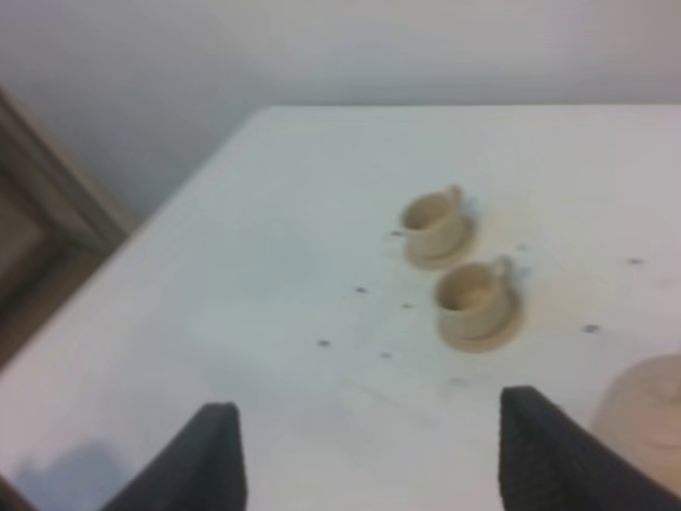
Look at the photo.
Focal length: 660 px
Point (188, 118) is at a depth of 111.6 centimeters.
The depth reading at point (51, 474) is 61.4 centimeters.
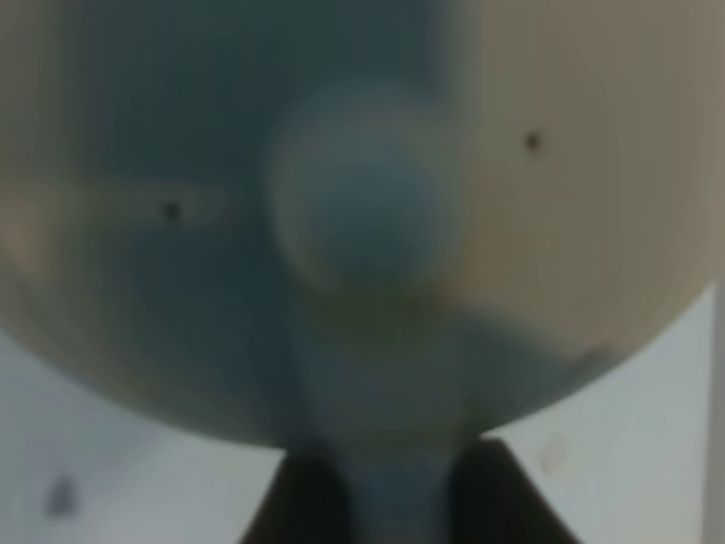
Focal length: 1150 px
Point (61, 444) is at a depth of 21.0 centimeters.
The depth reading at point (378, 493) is 10.8 centimeters.
